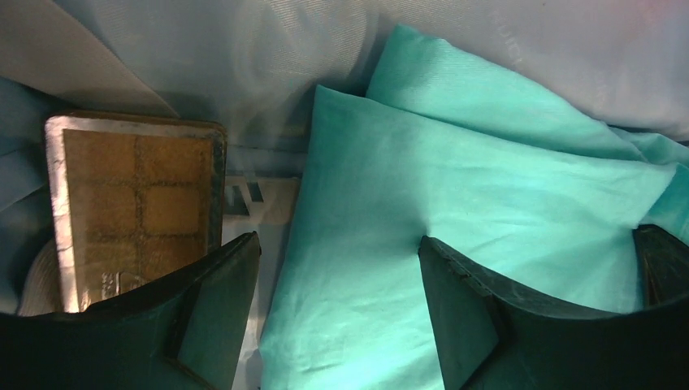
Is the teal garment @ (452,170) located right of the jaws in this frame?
yes
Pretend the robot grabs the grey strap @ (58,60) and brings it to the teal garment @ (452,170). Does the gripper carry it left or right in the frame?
right
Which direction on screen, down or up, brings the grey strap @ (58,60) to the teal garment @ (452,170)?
down
